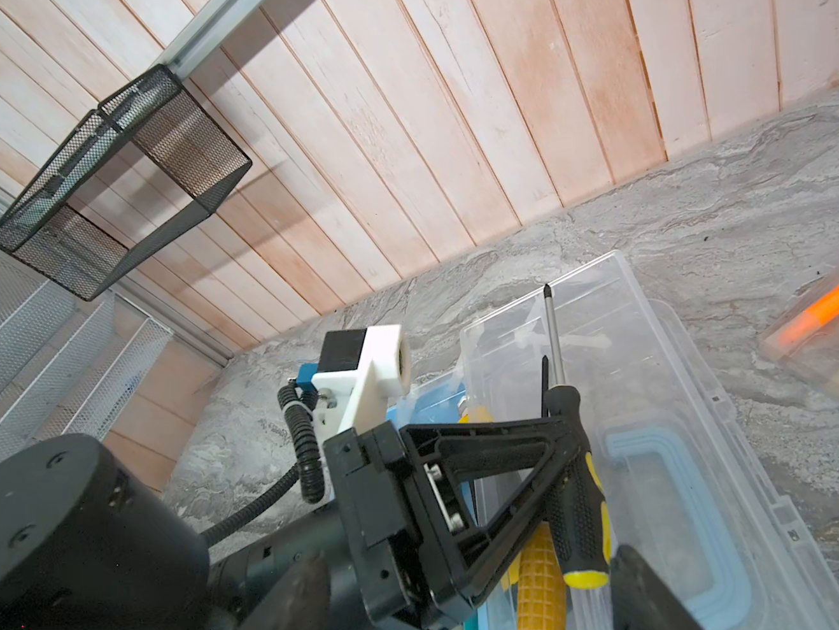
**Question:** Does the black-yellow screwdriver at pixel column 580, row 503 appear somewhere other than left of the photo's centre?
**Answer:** Yes

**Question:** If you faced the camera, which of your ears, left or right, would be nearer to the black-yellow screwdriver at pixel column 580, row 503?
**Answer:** Left

